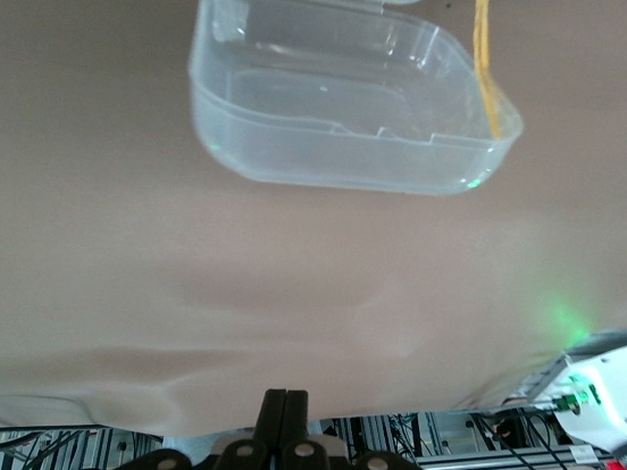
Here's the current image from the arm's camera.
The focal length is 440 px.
[request] Between the yellow strip at (484, 69) and point (223, 333), which is nearer the lens? Answer in a sentence.
[reply] In the depth comparison of point (223, 333) and the yellow strip at (484, 69), the closer one is the yellow strip at (484, 69).
[request] Between point (374, 394) and point (1, 369), which is nearer the lens? Answer in a sentence.
[reply] In the depth comparison of point (1, 369) and point (374, 394), the closer one is point (1, 369).
[request] Between point (159, 344) and point (277, 120), which is nearer the lens? Answer in a sentence.
[reply] In the depth comparison of point (277, 120) and point (159, 344), the closer one is point (277, 120).
[request] Between point (465, 97) and point (588, 85), which is nearer the lens? Answer in a sentence.
[reply] In the depth comparison of point (588, 85) and point (465, 97), the closer one is point (465, 97).
[request] Taking depth into account, what's the distance between the yellow strip at (484, 69) and point (277, 120)? Measure in mm. Answer in a sentence.
[reply] A string stretched from the yellow strip at (484, 69) to point (277, 120) would measure 87mm.
[request] Determine the distance from point (374, 394) to point (159, 344). Measure in mm. Answer in a sentence.
[reply] Point (374, 394) and point (159, 344) sit about 346mm from each other.
[request] Judging from the image, how far is point (223, 333) from point (465, 97)? Measure in mm. Answer in a sentence.
[reply] The real-world distance between point (223, 333) and point (465, 97) is approximately 340mm.
